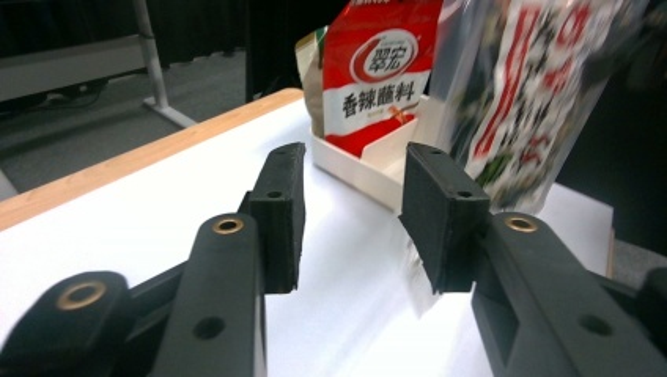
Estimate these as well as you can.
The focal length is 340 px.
[request] Camera distance of the spot at 189,16?
[reply] Approx. 2183 millimeters.
[request] How far from the camera would you say the spot at 203,128 is?
[reply] Approx. 544 millimeters.
[request] What's the camera depth reading for the spot at 44,84?
[reply] Approx. 1400 millimeters.
[request] What is the distance between the spot at 189,16 and the spot at 44,84, measured point to point?
[reply] Approx. 1069 millimeters.
[request] Which is nearest the camera out of the spot at 611,244 and the spot at 515,172?
[reply] The spot at 515,172.
